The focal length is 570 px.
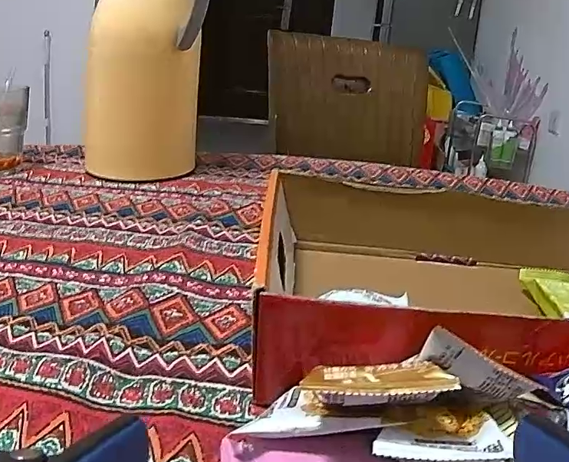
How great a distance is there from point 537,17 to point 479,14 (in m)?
0.86

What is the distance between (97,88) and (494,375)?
549 mm

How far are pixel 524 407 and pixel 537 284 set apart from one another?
0.698ft

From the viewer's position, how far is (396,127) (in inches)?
51.64

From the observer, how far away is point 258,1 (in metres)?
4.59

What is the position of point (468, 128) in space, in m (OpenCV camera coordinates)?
(0.722, -0.416, 2.168)

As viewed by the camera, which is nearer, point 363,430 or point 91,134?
point 363,430

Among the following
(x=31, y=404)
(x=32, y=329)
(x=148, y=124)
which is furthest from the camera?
(x=148, y=124)

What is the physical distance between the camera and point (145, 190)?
627 millimetres

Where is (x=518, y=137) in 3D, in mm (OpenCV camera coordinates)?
(909, -380, 2099)

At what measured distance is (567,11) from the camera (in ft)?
6.02

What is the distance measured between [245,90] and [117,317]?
4.64 meters

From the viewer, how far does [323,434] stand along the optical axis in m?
0.25

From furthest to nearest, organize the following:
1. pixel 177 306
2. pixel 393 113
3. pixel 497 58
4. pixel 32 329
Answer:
pixel 497 58, pixel 393 113, pixel 177 306, pixel 32 329

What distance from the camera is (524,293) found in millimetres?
453

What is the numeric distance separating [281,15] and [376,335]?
4.75 m

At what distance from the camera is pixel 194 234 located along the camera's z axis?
1.646 ft

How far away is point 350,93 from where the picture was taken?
1.27m

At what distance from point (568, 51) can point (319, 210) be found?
177.8 cm

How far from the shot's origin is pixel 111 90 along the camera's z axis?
0.62m

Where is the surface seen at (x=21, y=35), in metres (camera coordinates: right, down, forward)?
(-1.343, -1.005, 2.577)

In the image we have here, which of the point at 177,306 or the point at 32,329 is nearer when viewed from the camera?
the point at 32,329

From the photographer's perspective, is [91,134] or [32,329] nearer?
[32,329]
